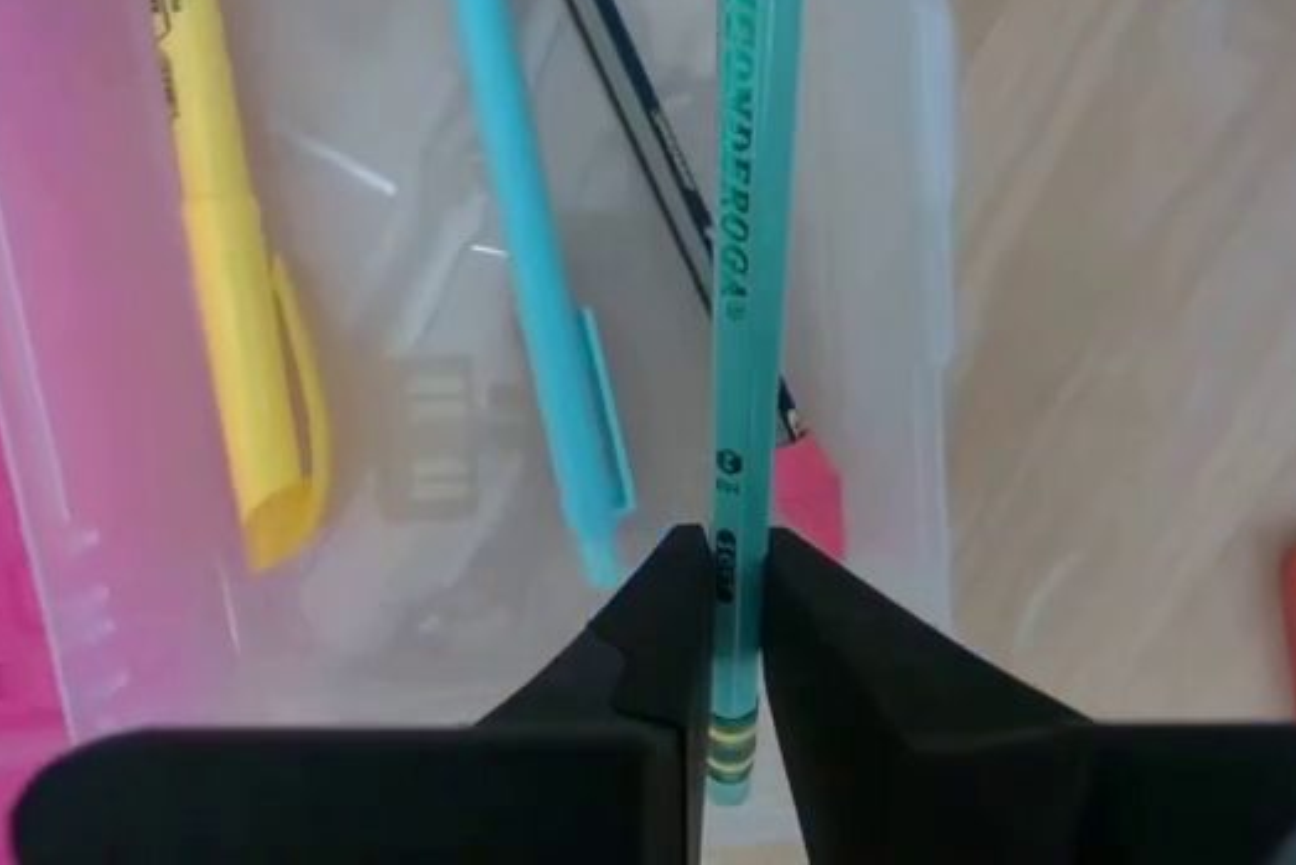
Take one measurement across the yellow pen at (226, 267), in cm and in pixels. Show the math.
Real span ≈ 1.3 cm
Opposite edges: (195, 273), (278, 258)
Span in the image = sqrt((278 - 195)^2 + (273 - 258)^2) = 84 px
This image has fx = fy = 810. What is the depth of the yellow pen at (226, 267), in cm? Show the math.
Depth = focal length * real span / span in the image = 810 * 1.3 / 84 = 12.5 cm
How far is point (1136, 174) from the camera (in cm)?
14.4
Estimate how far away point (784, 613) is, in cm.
8.7
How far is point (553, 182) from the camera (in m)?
0.140
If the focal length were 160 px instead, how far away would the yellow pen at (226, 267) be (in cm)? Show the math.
Depth = focal length * real span / span in the image = 160 * 1.3 / 84 = 2.5 cm
